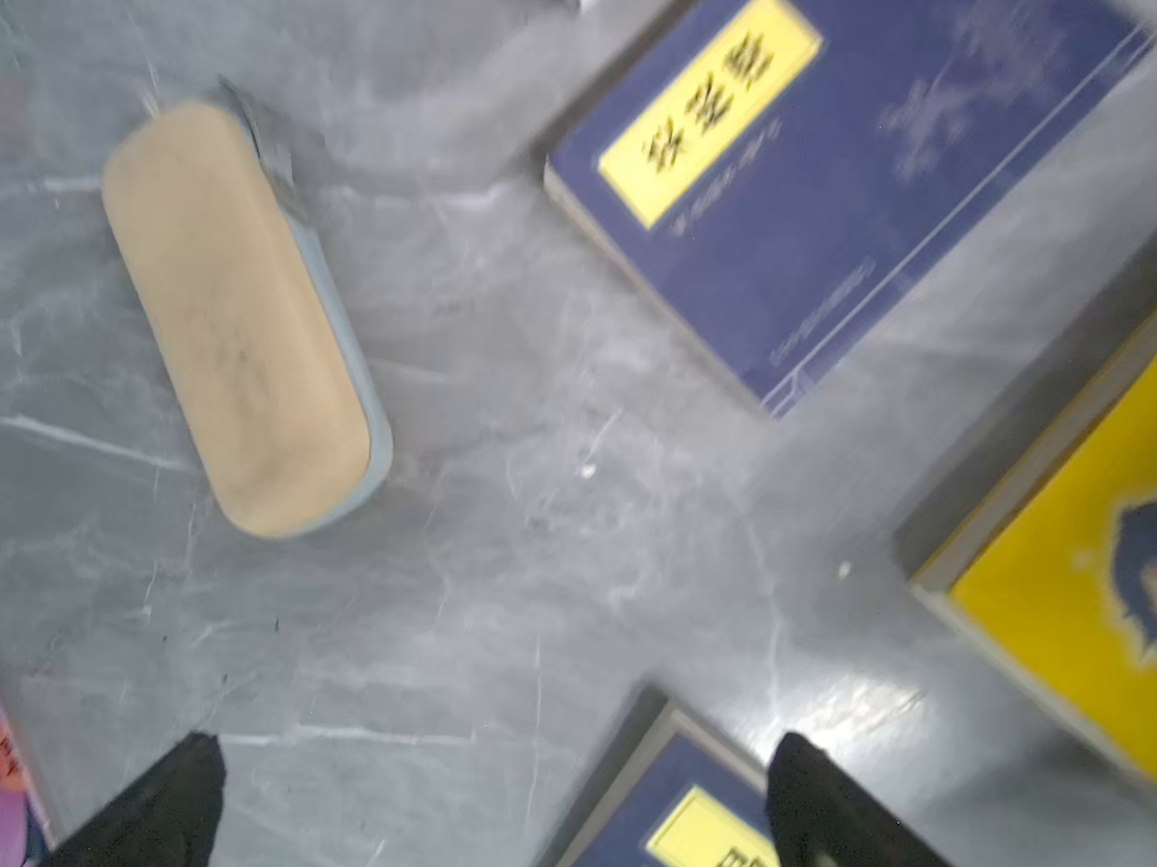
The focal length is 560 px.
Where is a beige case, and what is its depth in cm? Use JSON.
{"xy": [242, 316], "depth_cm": 21.9}
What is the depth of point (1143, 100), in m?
0.206
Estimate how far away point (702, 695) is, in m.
0.223
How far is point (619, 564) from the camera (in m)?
0.231
